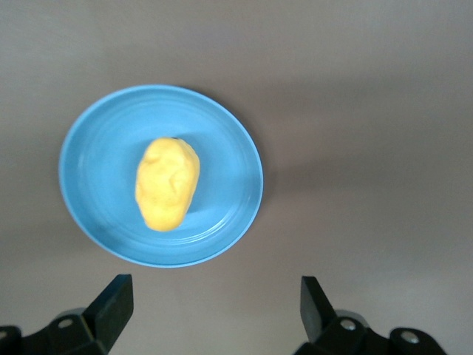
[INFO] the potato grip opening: 2.0 inches.
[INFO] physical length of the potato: 3.4 inches.
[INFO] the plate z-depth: 10.9 inches.
